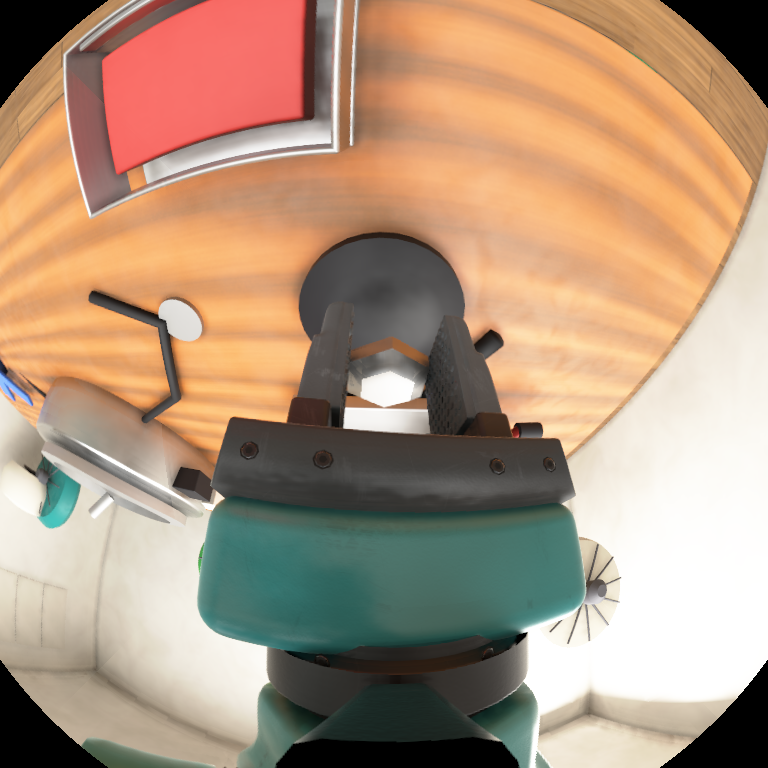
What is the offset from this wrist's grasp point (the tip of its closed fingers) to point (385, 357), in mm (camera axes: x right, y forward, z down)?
(-3, -6, 8)

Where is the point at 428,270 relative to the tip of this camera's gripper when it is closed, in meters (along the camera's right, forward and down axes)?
(0.021, 0.021, -0.044)

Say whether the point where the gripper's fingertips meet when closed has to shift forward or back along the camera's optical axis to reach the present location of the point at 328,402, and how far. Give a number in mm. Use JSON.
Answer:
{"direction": "back", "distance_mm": 51}

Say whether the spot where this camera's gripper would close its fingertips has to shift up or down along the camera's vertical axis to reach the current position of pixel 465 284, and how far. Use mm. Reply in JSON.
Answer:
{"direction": "up", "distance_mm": 45}

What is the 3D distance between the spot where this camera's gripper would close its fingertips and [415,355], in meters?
0.013

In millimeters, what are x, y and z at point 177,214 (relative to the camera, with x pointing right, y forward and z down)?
(-130, 123, -106)

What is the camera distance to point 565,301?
0.177 m

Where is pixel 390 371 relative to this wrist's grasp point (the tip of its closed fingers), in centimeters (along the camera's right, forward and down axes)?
(-0.1, -0.5, 1.4)

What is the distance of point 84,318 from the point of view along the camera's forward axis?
170 mm

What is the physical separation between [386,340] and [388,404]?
3.5 centimetres

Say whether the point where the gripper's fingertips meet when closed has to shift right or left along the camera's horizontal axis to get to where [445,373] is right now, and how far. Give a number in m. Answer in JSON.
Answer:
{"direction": "right", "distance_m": 0.020}

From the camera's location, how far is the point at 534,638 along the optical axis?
2.542 ft

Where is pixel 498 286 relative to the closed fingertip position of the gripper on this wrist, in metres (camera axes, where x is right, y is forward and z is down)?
(0.073, 0.043, -0.045)

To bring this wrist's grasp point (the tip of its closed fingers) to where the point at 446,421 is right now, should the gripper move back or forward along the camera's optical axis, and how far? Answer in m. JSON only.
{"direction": "back", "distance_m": 0.028}

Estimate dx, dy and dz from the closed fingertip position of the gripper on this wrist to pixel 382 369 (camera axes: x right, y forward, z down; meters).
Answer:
(-0.005, -0.004, 0.013)

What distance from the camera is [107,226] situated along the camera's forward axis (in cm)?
11.3

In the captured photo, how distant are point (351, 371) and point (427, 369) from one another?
35 millimetres

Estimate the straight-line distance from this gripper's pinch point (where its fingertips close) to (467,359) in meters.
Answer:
0.041

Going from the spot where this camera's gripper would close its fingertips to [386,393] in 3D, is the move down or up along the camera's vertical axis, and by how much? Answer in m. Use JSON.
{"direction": "down", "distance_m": 0.024}
